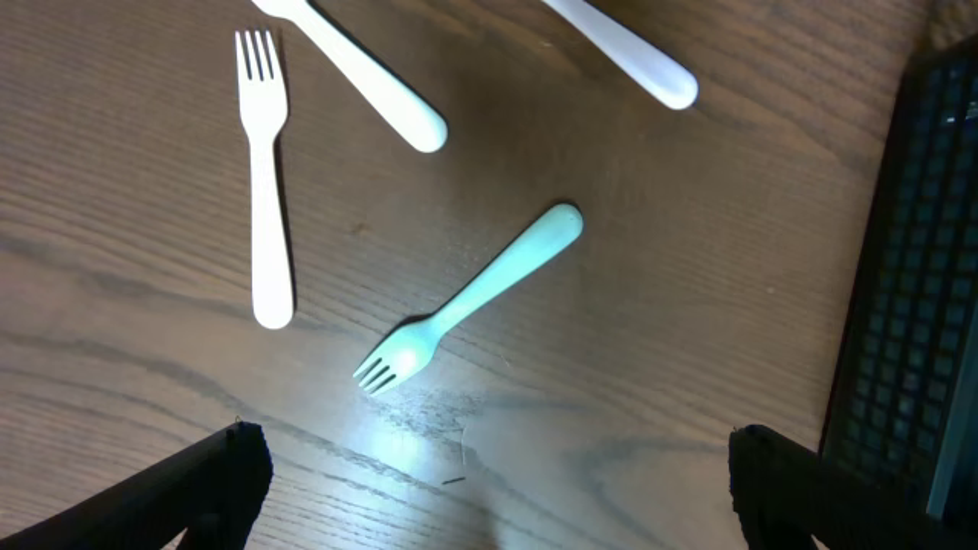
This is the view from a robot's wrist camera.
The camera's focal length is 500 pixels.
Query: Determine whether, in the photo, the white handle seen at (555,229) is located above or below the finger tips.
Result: above
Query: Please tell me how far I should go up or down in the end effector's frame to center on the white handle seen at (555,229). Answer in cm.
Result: down: 2.8 cm
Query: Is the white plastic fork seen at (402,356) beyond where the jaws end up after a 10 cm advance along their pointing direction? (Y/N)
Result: Y
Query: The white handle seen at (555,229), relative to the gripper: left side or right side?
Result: right
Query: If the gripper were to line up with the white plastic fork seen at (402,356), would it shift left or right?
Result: left
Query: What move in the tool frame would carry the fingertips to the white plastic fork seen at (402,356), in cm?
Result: left: 5.0 cm, down: 9.0 cm and forward: 15.9 cm
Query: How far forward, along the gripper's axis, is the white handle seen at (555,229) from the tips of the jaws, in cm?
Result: about 19.4 cm
